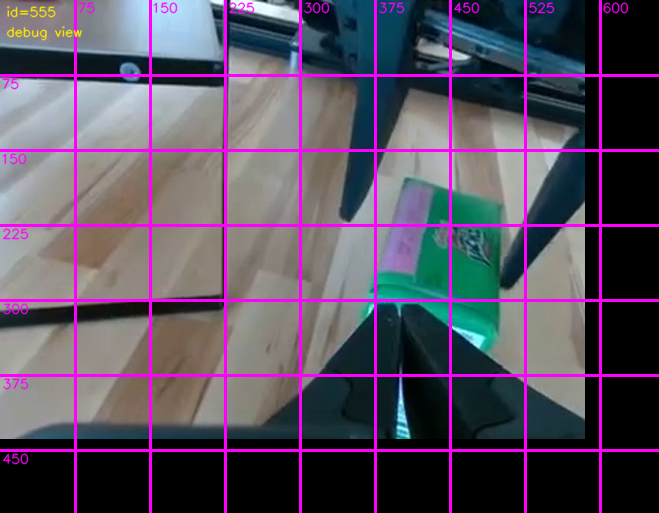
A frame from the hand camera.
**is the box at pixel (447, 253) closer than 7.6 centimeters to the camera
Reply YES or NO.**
NO

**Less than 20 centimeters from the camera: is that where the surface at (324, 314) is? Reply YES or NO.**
NO

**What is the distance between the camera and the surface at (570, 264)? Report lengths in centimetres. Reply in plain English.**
Approximately 35.7 centimeters.

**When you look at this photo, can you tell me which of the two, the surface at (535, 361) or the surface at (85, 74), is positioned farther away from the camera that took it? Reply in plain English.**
The surface at (535, 361) is deeper.

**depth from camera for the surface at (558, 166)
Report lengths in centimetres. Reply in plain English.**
Somewhere near 16.2 centimeters.

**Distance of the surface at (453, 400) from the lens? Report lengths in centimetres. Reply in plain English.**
That's 6.4 centimeters.

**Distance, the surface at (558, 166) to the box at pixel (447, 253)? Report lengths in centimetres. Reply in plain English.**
roughly 5.0 centimeters

